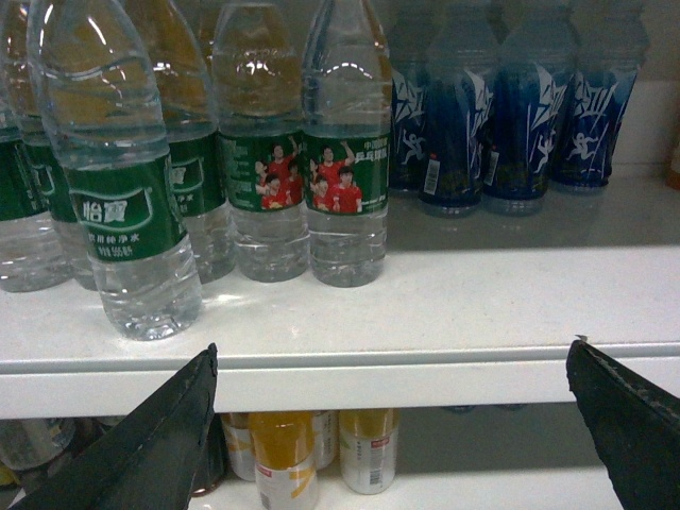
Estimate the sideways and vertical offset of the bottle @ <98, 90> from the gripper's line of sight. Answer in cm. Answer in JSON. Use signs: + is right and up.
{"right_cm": -13.8, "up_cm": 3.8}

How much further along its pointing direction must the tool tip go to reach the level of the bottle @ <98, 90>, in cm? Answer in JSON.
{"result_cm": 15.0}

